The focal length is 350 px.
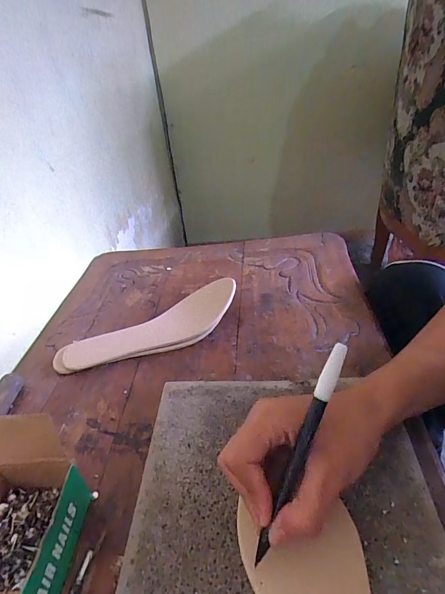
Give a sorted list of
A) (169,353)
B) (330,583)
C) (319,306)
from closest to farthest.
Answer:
(330,583), (169,353), (319,306)

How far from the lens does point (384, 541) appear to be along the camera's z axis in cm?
23.7

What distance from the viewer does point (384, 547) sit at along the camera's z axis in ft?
0.768

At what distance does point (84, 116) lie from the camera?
643 millimetres

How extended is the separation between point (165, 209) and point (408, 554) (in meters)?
1.109

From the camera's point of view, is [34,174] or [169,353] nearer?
[169,353]

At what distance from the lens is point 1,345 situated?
43.7 cm

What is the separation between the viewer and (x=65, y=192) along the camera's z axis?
58.8cm

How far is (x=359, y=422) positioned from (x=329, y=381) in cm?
4.4

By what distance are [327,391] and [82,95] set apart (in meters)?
0.670

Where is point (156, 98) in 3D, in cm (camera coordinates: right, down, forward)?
(-18.8, -56.3, 100.0)

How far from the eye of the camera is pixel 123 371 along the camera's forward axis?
0.415m

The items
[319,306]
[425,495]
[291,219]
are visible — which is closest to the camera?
[425,495]

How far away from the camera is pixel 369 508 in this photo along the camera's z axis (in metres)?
0.254

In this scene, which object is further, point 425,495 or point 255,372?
point 255,372

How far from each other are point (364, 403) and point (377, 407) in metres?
0.011

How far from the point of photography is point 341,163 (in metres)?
1.457

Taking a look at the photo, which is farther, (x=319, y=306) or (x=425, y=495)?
(x=319, y=306)

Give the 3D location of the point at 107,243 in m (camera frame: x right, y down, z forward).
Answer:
(-0.243, -0.113, 0.748)

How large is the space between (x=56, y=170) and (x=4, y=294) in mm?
229

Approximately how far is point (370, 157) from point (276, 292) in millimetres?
1234

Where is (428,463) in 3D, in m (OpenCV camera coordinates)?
(0.171, 0.139, 0.293)

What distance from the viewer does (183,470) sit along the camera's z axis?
29.3 cm
